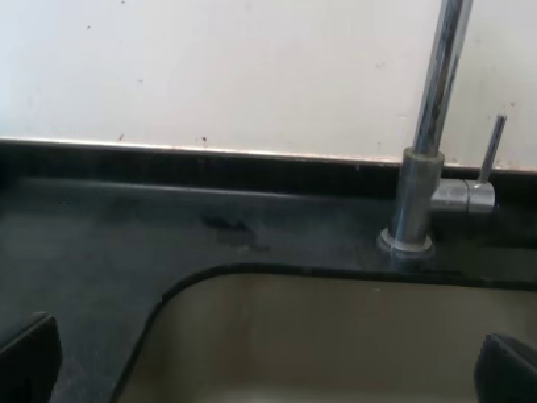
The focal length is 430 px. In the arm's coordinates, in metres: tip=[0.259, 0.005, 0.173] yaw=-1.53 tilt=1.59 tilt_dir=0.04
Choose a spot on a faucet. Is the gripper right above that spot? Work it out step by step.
Faucet: pixel (425, 192)
Where the gripper would land: below the picture
Offset right in the picture ≈ 0.142 m
Offset up in the picture ≈ 0.285 m
Picture right, in the arm's axes = (cos(yaw), sin(yaw)) = (cos(-1.53), sin(-1.53)) = (0.041, -0.999)
Picture up, in the arm's axes = (-sin(yaw), cos(yaw)) = (0.999, 0.041)
Move = offset right · picture right + offset up · picture up = 0.142 · (0.041, -0.999) + 0.285 · (0.999, 0.041) = (0.291, -0.130) m
New position = tip + move = (0.259, 0.005) + (0.291, -0.130) = (0.550, -0.125) m
Distance to move = √(0.291² + (-0.130)²) = 0.319 m
Lined up (within 0.02 m)? 0.319 ≥ 0.02, so no
